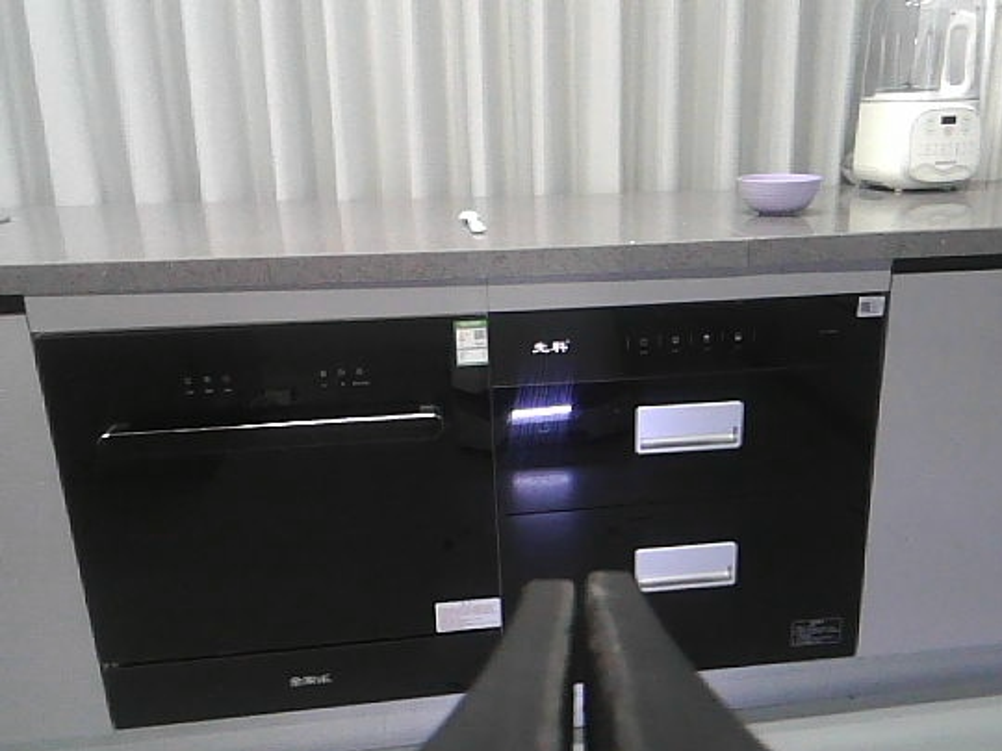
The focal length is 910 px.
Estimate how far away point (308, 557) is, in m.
1.322
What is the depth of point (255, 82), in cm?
172.2
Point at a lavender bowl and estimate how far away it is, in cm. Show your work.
Pixel: (772, 193)
Edge pixels: (741, 193), (815, 193)
Span in the image = 815 - 741 = 74 px
Physical span ≈ 11.3 cm
Distance = focal length · physical span / span in the image = 910 · 11.3 / 74 = 139.0 cm
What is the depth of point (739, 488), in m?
1.399
